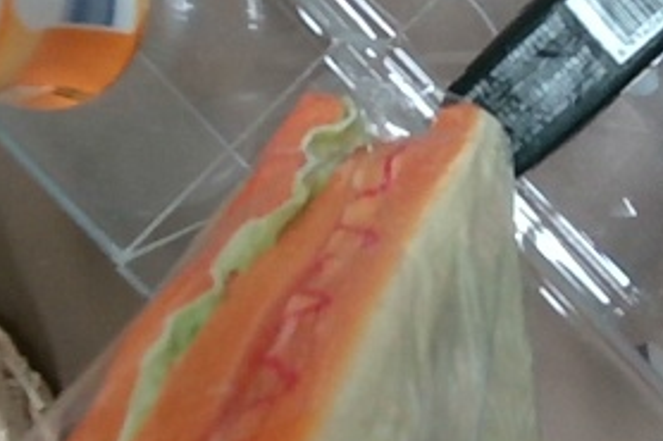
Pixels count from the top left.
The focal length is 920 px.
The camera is 36 centimetres above the table.
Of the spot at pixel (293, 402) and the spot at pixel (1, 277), the spot at pixel (293, 402) is higher.
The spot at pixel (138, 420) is 24 centimetres above the table.
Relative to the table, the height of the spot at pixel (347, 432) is 25 centimetres.
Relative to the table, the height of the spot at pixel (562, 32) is 14 centimetres.
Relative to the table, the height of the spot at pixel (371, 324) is 23 centimetres.
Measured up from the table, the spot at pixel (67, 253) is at 0 centimetres.
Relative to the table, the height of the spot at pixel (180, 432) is 25 centimetres.
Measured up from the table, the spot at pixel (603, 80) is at 14 centimetres.
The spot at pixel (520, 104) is 14 centimetres above the table.
